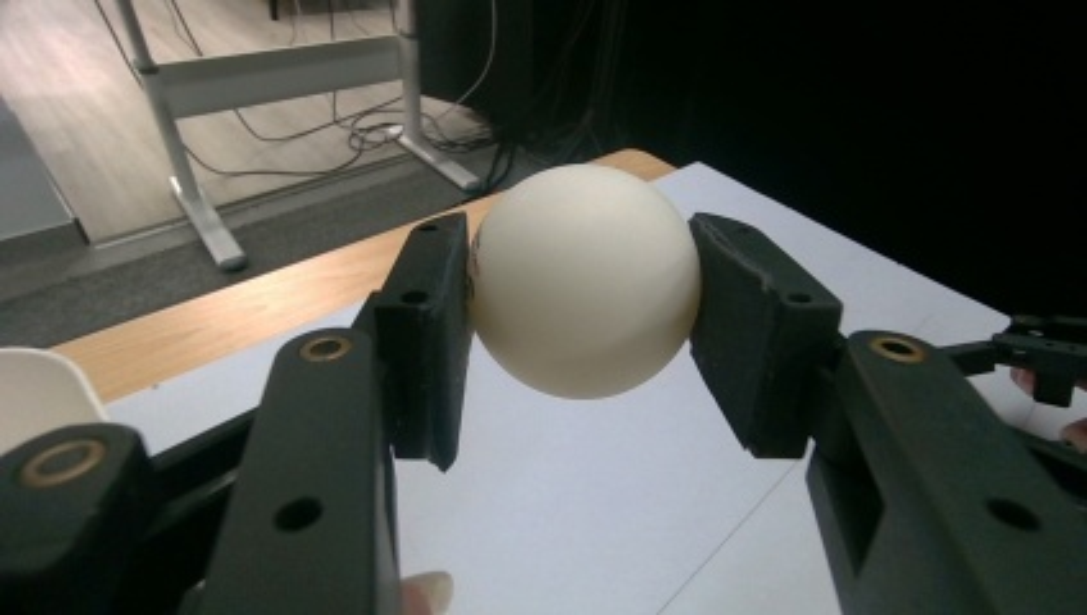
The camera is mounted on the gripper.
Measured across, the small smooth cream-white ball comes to 0.04 m.
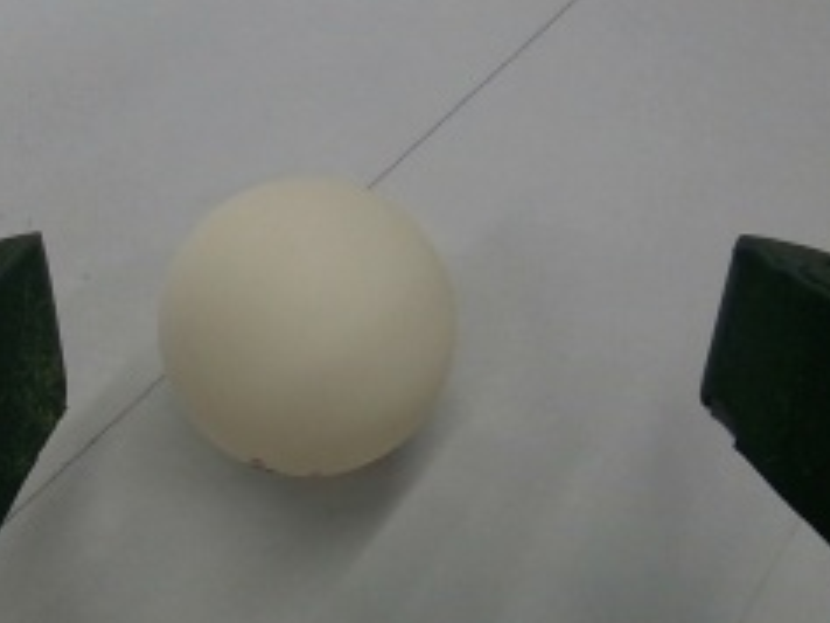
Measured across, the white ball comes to 0.04 m.
